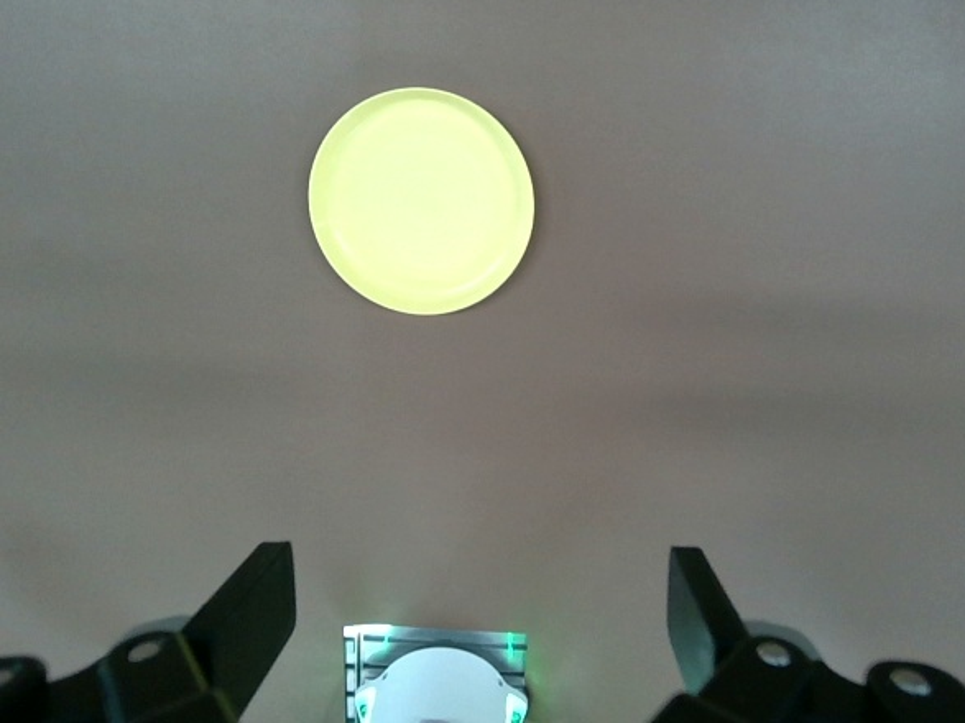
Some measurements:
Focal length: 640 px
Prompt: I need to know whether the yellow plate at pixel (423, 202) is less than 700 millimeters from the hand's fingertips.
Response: Yes

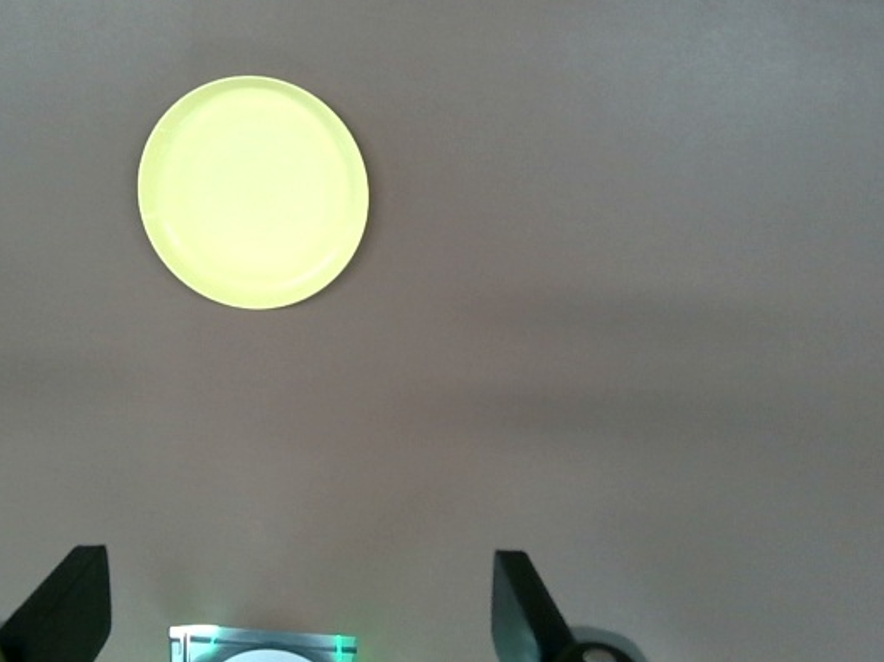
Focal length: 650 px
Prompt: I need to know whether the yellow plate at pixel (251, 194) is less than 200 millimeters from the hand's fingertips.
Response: No

